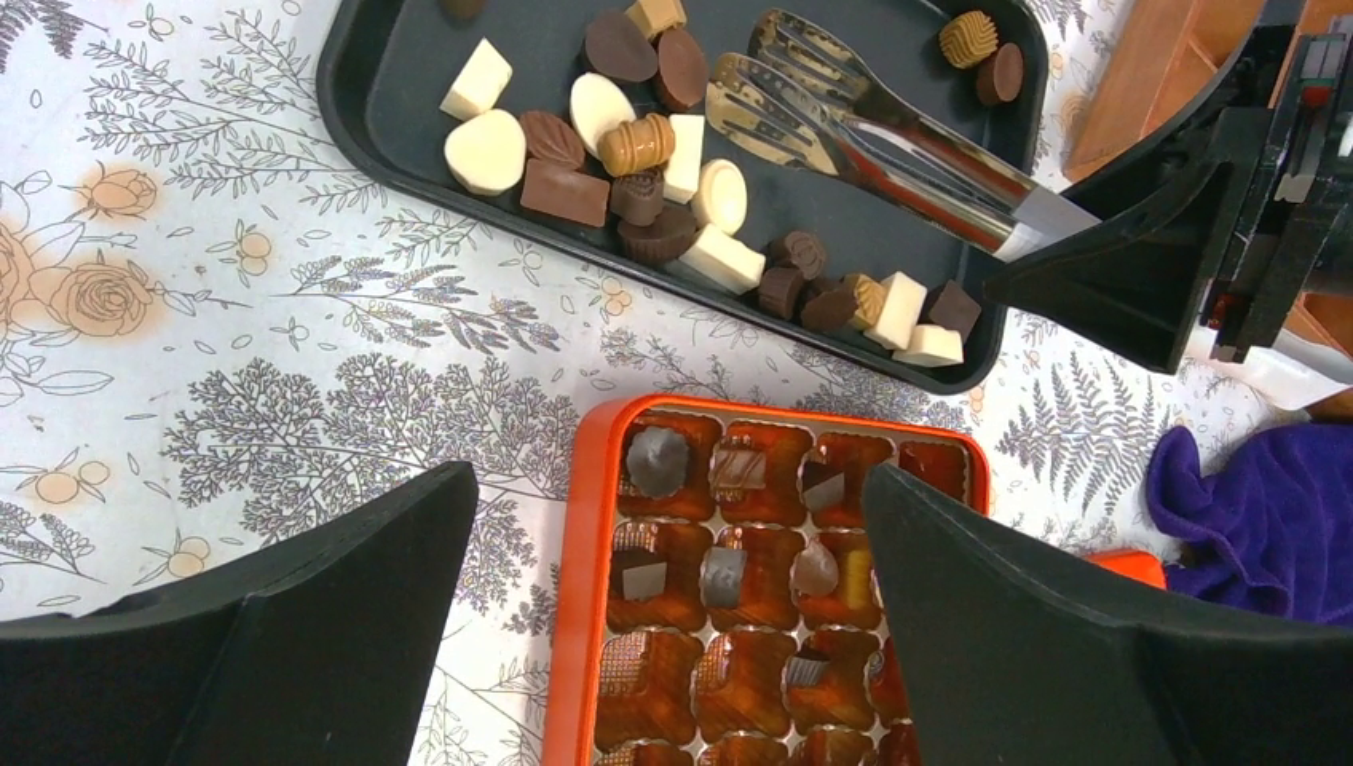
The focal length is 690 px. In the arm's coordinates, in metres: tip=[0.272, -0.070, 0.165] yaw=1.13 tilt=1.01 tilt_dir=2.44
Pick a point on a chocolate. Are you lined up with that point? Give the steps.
Chocolate: at (565, 195)
Where the gripper would land if lowered straight down: (533, 463)
Offset right in the picture ≈ 0.007 m
Offset up in the picture ≈ 0.113 m
Picture right, in the arm's axes = (cos(yaw), sin(yaw)) = (cos(1.13), sin(1.13)) = (0.427, 0.904)
Picture up, in the arm's axes = (-sin(yaw), cos(yaw)) = (-0.904, 0.427)
Move = offset right × picture right + offset up × picture up = 0.007 × (0.427, 0.904) + 0.113 × (-0.904, 0.427) = (-0.099, 0.055) m
Goal = tip + move = (0.272, -0.070) + (-0.099, 0.055) = (0.173, -0.015) m
Distance to move = √((-0.099)² + 0.055²) = 0.113 m
Lined up (within 0.02 m)? 0.113 ≥ 0.02, so no
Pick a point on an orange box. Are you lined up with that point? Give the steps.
Orange box: at (707, 642)
Where the gripper would land if lowered straight down: (533, 463)
Offset right in the picture ≈ 0.062 m
Offset up in the picture ≈ -0.071 m
Picture right, in the arm's axes = (cos(yaw), sin(yaw)) = (cos(1.13), sin(1.13)) = (0.427, 0.904)
Picture up, in the arm's axes = (-sin(yaw), cos(yaw)) = (-0.904, 0.427)
Move = offset right × picture right + offset up × picture up = 0.062 × (0.427, 0.904) + (-0.071) × (-0.904, 0.427) = (0.091, 0.026) m
Goal = tip + move = (0.272, -0.070) + (0.091, 0.026) = (0.363, -0.044) m
Distance to move = √(0.091² + 0.026²) = 0.095 m
Lined up (within 0.02 m)? 0.095 ≥ 0.02, so no
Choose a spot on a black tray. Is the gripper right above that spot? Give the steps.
Black tray: at (396, 48)
Where the gripper would land if lowered straight down: (533, 463)
Offset right in the picture ≈ -0.062 m
Offset up in the picture ≈ 0.171 m
Picture right, in the arm's axes = (cos(yaw), sin(yaw)) = (cos(1.13), sin(1.13)) = (0.427, 0.904)
Picture up, in the arm's axes = (-sin(yaw), cos(yaw)) = (-0.904, 0.427)
Move = offset right × picture right + offset up × picture up = -0.062 × (0.427, 0.904) + 0.171 × (-0.904, 0.427) = (-0.181, 0.017) m
Goal = tip + move = (0.272, -0.070) + (-0.181, 0.017) = (0.091, -0.053) m
Distance to move = √((-0.181)² + 0.017²) = 0.182 m
Lined up (within 0.02 m)? 0.182 ≥ 0.02, so no
